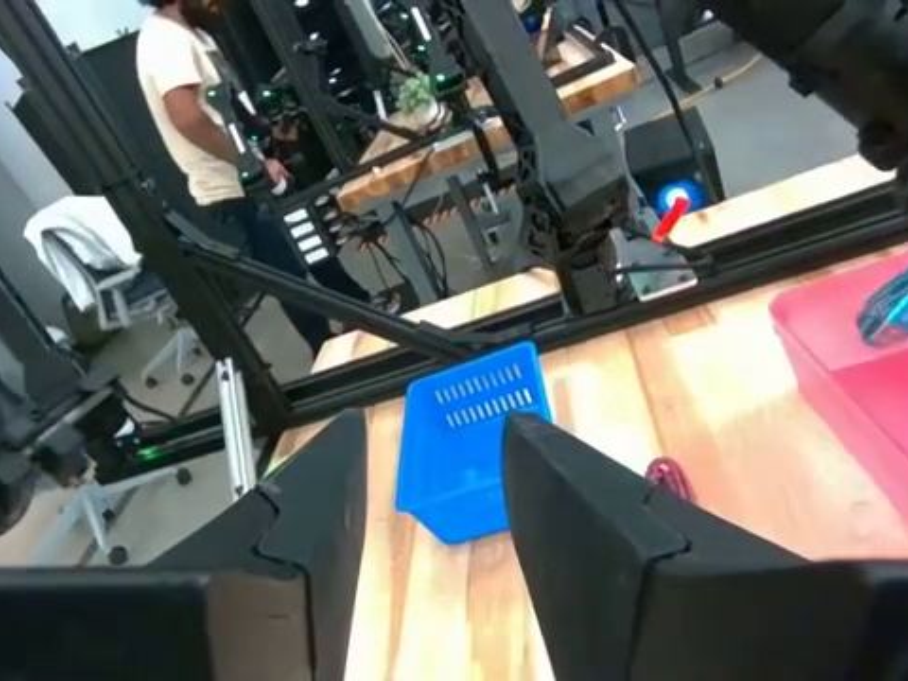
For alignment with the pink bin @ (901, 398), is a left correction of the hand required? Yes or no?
no

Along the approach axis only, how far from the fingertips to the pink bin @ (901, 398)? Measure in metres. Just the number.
0.23

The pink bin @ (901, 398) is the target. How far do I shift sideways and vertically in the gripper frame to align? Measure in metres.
right: 0.30; down: 0.11

